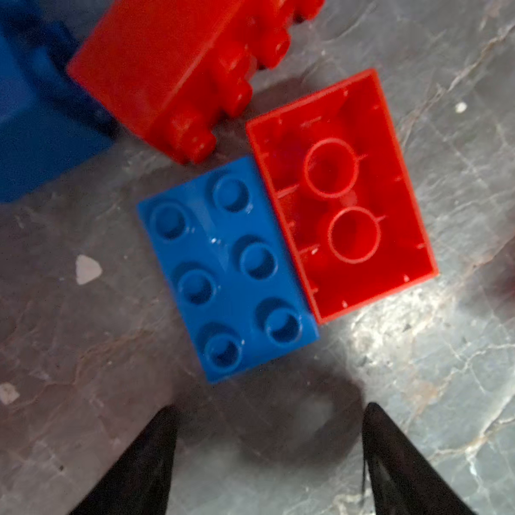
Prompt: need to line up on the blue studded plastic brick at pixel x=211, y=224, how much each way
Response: Move 0.015 m left and 0.062 m up.

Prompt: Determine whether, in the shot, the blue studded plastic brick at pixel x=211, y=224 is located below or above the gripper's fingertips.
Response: The blue studded plastic brick at pixel x=211, y=224 appears above the gripper's fingertips in the shot.

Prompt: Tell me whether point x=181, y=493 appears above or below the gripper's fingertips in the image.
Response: Point x=181, y=493 appears below the gripper's fingertips in the image.

